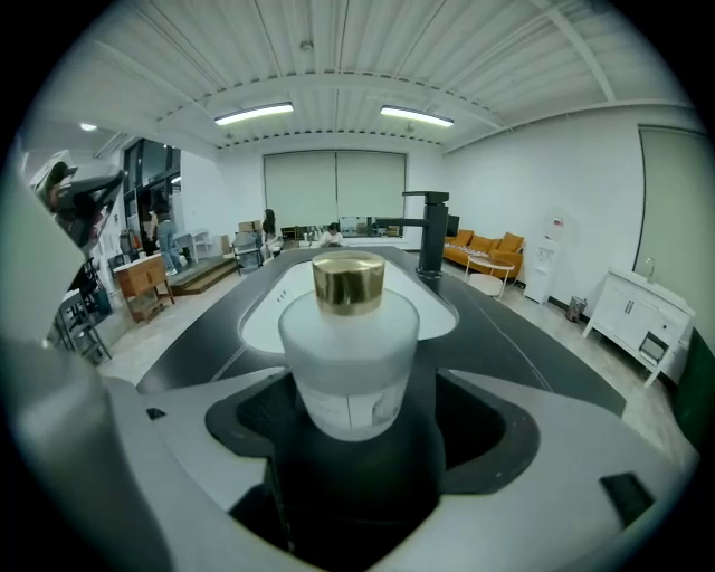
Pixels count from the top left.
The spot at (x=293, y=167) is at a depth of 3.39 m.
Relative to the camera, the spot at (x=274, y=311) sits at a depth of 0.25 m.
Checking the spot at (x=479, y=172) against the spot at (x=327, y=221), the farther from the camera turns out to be the spot at (x=327, y=221).
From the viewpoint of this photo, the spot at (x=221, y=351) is 0.15 m away.
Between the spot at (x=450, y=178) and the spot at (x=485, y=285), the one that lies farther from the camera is the spot at (x=450, y=178).
